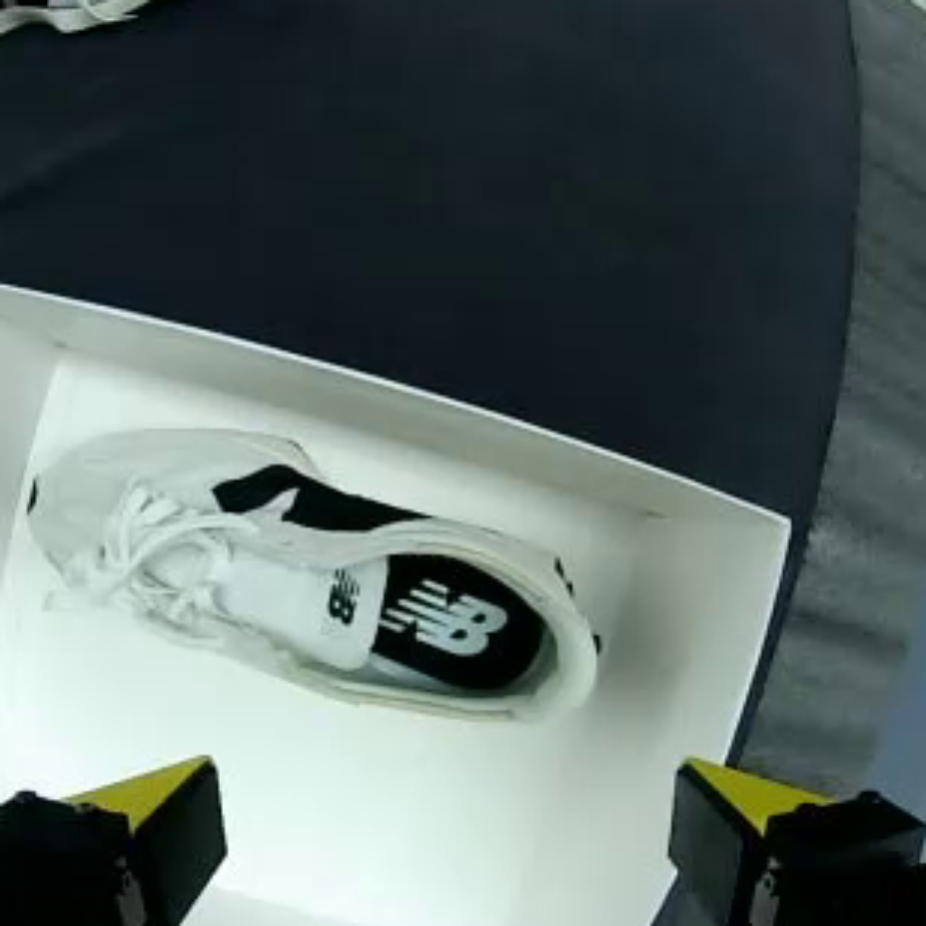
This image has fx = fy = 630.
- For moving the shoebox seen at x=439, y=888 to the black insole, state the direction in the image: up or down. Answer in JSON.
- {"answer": "up"}
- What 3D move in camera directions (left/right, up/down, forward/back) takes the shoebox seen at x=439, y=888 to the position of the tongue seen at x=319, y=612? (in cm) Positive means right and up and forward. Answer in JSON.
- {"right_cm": -4.7, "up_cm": 18.8, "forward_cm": -9.1}
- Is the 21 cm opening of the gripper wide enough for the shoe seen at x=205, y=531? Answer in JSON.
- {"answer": true}
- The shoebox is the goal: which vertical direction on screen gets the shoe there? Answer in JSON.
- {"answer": "down"}
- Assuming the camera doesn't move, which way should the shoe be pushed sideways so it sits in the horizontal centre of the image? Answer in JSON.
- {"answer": "right"}
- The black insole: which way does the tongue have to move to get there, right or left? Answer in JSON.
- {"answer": "right"}
